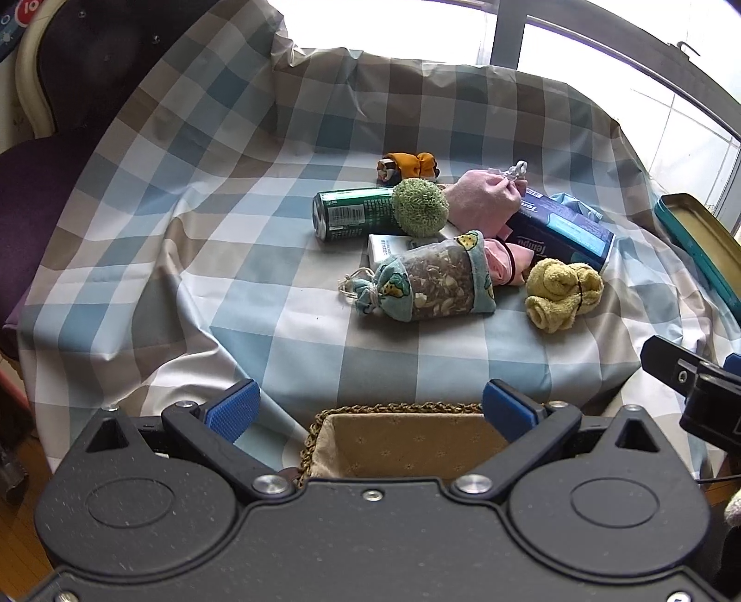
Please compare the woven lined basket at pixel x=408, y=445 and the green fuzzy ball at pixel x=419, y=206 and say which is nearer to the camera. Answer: The woven lined basket.
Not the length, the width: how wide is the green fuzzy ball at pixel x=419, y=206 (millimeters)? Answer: 58 mm.
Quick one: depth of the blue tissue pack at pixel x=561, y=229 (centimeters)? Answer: 34.4 cm.
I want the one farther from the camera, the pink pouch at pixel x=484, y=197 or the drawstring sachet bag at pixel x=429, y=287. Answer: The pink pouch.
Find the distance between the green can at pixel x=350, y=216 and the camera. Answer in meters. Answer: 0.364 m.
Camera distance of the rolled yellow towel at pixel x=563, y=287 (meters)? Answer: 0.300 m.
